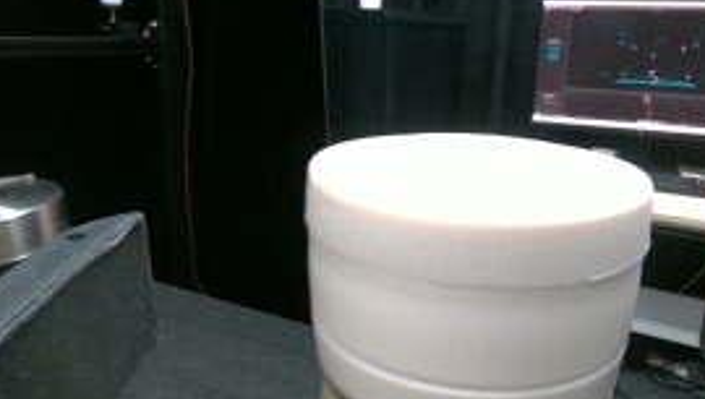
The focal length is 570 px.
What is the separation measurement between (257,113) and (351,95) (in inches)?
14.57

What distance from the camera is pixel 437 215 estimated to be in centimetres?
7.5

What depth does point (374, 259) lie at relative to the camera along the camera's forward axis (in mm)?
79

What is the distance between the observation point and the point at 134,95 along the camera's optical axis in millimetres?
1286

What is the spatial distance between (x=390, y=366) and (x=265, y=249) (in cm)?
130.0

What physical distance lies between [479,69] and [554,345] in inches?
91.86

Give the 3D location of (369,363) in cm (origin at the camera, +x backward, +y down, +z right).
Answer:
(-8.5, 2.5, 0.3)

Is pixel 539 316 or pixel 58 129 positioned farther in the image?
pixel 58 129

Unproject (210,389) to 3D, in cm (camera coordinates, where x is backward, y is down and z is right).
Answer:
(-25.4, 8.4, -6.2)

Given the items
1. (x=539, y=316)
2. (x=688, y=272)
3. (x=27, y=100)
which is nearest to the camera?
(x=539, y=316)

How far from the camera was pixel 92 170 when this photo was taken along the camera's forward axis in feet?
4.065

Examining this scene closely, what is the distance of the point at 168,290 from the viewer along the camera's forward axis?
340 millimetres

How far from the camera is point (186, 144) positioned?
4.286 feet

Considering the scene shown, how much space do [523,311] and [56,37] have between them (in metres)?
1.168

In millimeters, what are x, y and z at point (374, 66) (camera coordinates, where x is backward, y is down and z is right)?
(-1502, -353, 61)

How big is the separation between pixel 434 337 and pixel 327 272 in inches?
0.75

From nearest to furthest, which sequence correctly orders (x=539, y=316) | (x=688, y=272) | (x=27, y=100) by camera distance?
(x=539, y=316)
(x=27, y=100)
(x=688, y=272)

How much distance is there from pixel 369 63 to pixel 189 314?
1.269m

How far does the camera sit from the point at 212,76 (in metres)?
1.255

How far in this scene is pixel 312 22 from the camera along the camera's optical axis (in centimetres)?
118.0

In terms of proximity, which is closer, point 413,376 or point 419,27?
point 413,376

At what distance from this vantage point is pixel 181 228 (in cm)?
133.2

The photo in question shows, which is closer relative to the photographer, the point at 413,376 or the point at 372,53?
the point at 413,376
